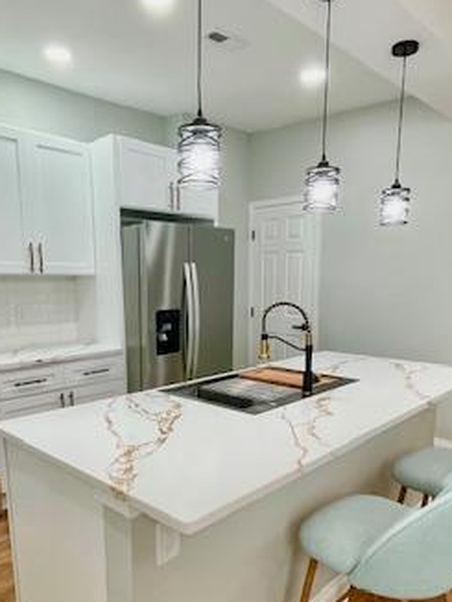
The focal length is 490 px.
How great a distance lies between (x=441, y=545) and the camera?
127 cm

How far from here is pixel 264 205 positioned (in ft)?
16.2

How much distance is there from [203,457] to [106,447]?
0.96ft

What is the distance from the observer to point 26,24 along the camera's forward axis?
2827 mm

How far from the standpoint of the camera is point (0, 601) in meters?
2.03

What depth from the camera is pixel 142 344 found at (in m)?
3.48

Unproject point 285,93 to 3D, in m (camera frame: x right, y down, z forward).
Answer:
(0.43, -1.51, 3.94)

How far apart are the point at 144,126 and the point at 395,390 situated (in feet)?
10.6

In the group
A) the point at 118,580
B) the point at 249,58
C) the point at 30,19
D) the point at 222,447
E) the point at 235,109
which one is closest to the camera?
the point at 118,580

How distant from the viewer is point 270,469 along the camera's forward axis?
1245 millimetres

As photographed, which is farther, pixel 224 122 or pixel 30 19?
pixel 224 122

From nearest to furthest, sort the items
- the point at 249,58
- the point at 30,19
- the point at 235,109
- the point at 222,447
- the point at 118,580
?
the point at 118,580, the point at 222,447, the point at 30,19, the point at 249,58, the point at 235,109

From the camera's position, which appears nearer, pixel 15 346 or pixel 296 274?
pixel 15 346

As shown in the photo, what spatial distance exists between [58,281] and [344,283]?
238cm

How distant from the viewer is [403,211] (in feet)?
8.95

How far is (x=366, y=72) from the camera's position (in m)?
3.55

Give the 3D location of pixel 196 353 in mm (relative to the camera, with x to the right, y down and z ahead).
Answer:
(-232, 430, 3760)

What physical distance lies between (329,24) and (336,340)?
2.64m

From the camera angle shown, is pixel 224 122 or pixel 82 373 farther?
pixel 224 122

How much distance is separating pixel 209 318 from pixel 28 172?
160 centimetres

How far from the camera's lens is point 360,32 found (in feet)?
8.06

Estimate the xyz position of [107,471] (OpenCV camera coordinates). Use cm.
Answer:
(-30, 44, 120)

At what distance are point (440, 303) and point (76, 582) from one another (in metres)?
3.31
